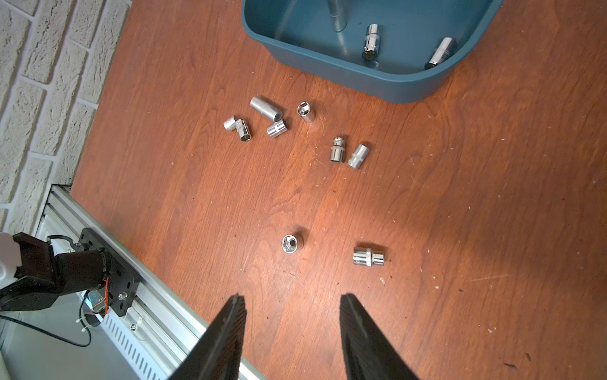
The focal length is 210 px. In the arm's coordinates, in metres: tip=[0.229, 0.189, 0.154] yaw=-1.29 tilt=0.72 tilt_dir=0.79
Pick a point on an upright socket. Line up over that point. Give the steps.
Upright socket: pixel (293, 243)
Going straight down, the gripper lands at: (349, 259)
Gap right in the picture ≈ -0.063 m
Gap up in the picture ≈ 0.014 m
Picture right, in the arm's axes = (cos(yaw), sin(yaw)) = (cos(-1.29), sin(-1.29)) = (0.277, -0.961)
Picture up, in the arm's axes = (-sin(yaw), cos(yaw)) = (0.961, 0.277)
Move = gap right × picture right + gap up × picture up = -0.063 × (0.277, -0.961) + 0.014 × (0.961, 0.277) = (-0.004, 0.064) m
Target = tip + move = (0.229, 0.189) + (-0.004, 0.064) = (0.225, 0.253) m
Distance to move = √((-0.004)² + 0.064²) = 0.064 m
Lined up before the move (within 0.02 m)? 0.064 ≥ 0.02, so no
